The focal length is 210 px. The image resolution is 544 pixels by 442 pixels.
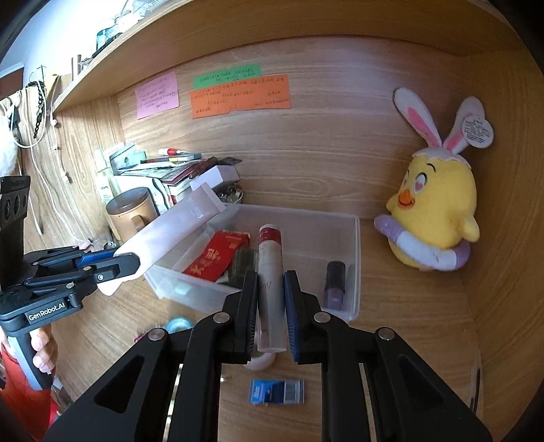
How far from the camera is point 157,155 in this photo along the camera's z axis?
46.0 centimetres

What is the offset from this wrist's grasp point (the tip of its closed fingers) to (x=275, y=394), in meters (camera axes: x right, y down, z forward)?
(0.006, 0.124, 0.023)

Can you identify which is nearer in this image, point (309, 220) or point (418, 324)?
point (418, 324)

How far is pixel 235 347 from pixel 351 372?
41mm

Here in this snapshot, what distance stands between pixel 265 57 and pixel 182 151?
26.2 centimetres

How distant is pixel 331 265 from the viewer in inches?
10.39

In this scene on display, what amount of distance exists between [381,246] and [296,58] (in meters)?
0.349

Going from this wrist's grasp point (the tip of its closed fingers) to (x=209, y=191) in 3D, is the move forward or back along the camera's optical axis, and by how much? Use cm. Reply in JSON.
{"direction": "forward", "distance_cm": 5.3}

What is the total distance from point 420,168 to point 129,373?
0.329 m

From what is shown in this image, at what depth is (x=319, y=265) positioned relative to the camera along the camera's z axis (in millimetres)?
299

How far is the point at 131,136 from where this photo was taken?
44.9 cm

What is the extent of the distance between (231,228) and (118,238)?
29.3 cm

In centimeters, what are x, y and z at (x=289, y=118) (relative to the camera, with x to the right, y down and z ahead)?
(3.7, -18.8, 33.5)

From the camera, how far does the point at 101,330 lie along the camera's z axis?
0.209 m

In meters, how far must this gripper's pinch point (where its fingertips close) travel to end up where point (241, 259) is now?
0.147

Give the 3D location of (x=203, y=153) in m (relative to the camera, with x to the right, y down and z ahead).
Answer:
(-0.142, -0.156, 0.425)

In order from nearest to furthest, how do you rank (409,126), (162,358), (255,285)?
(162,358) < (255,285) < (409,126)

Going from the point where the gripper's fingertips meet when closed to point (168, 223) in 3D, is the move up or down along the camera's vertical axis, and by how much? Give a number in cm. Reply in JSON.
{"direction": "up", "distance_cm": 3.8}

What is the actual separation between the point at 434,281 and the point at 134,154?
2.277 ft

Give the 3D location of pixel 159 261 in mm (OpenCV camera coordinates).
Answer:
(-152, 50, 265)

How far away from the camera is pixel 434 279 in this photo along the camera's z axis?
0.239 m

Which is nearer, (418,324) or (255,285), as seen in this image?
(255,285)

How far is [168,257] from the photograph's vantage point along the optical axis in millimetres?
281

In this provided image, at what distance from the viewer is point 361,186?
14.18 inches

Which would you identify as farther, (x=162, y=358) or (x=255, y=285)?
(x=255, y=285)

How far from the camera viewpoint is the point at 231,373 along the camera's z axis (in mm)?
179

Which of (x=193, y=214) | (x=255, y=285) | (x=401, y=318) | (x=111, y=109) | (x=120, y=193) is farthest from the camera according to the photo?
(x=111, y=109)
